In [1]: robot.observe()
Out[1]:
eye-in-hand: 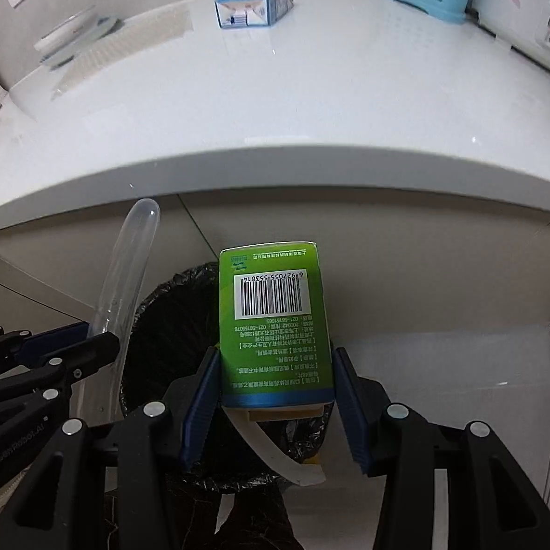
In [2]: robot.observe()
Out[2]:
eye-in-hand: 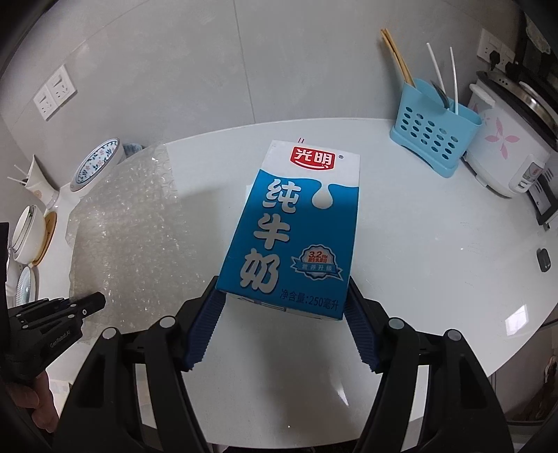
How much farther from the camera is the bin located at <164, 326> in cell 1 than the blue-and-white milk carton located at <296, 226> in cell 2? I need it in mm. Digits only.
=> 280
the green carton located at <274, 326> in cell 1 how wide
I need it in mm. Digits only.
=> 46
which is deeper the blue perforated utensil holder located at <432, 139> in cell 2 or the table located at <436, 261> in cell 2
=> blue perforated utensil holder
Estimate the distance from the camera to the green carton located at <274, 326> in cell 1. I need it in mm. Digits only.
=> 119
